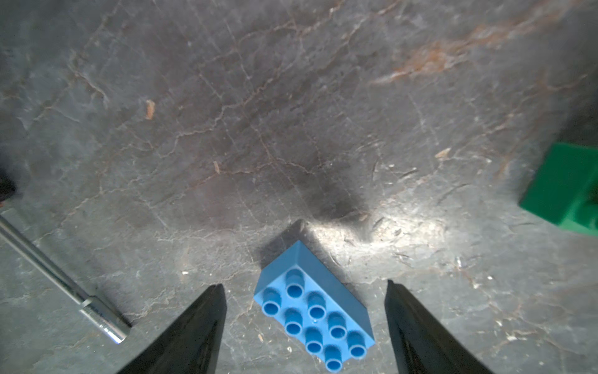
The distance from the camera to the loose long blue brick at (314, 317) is 10 cm.
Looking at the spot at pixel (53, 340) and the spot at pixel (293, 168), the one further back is the spot at pixel (53, 340).
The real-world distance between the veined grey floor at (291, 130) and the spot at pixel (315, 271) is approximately 7 cm.
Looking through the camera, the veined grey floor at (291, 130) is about 10 cm away.
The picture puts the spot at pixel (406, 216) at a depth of 11 cm.
